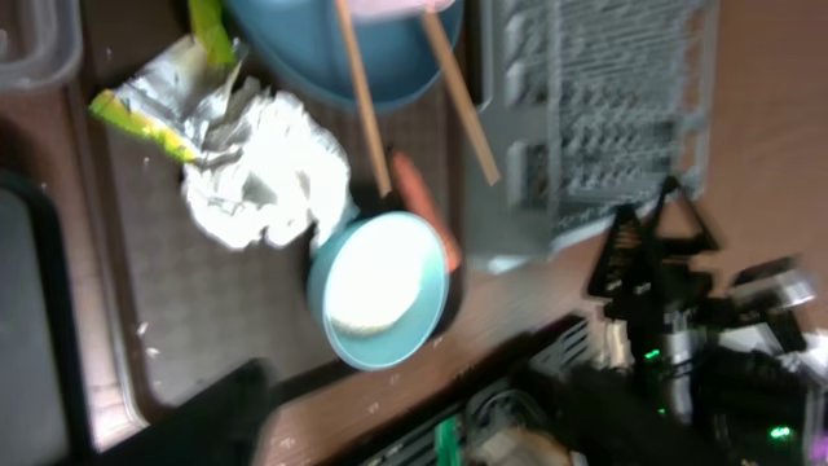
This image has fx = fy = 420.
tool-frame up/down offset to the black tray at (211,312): Down by 9.7 centimeters.
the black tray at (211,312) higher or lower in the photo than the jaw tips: Higher.
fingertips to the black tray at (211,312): 22.8 centimeters.
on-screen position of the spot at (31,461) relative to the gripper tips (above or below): Below.
